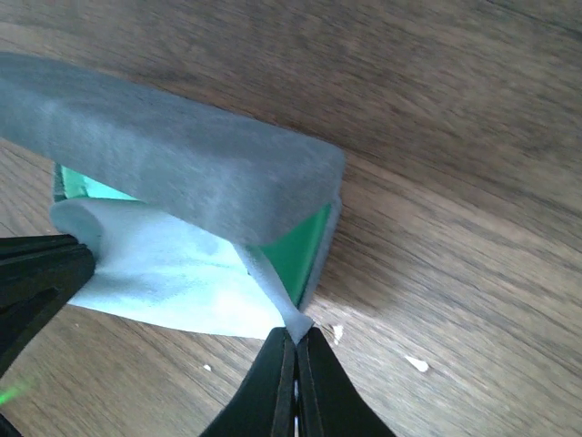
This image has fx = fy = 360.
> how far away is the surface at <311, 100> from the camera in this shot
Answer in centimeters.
15.0 cm.
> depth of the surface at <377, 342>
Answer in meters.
0.158 m.
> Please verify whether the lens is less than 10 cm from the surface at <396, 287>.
Nope.
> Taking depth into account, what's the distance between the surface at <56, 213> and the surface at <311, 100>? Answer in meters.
0.110 m.
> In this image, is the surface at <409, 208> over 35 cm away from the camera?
Nope.
